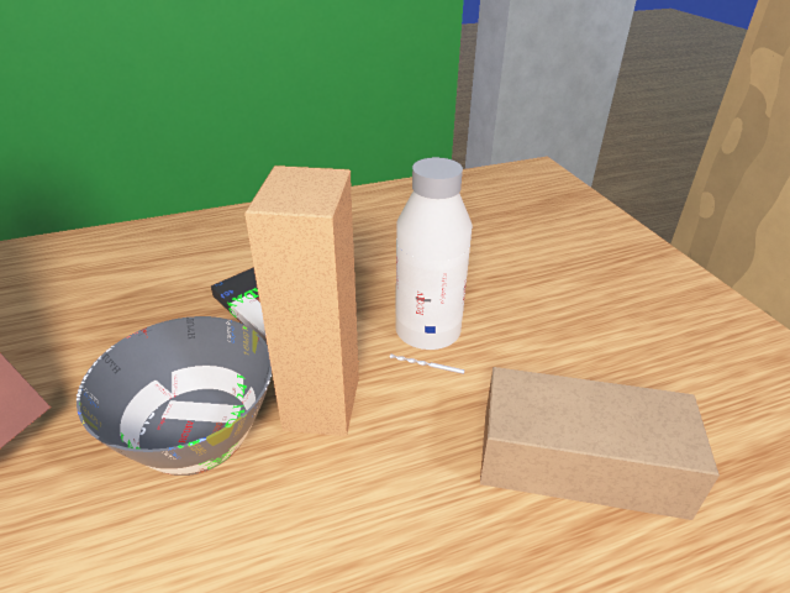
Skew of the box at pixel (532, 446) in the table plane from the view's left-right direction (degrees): 11
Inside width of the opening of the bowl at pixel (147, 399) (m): 0.098
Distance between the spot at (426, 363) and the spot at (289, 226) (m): 0.167
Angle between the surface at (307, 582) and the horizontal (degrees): 0
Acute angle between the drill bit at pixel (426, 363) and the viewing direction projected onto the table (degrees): 73
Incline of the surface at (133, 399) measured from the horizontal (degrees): 65
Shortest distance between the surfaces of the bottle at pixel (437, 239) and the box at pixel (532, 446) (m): 0.063
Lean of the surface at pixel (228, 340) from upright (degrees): 21
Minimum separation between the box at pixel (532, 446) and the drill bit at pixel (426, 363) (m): 0.034
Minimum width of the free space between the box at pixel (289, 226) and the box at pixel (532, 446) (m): 0.080
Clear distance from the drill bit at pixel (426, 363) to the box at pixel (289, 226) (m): 0.028
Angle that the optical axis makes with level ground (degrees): 38
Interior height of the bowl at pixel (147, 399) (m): 0.044
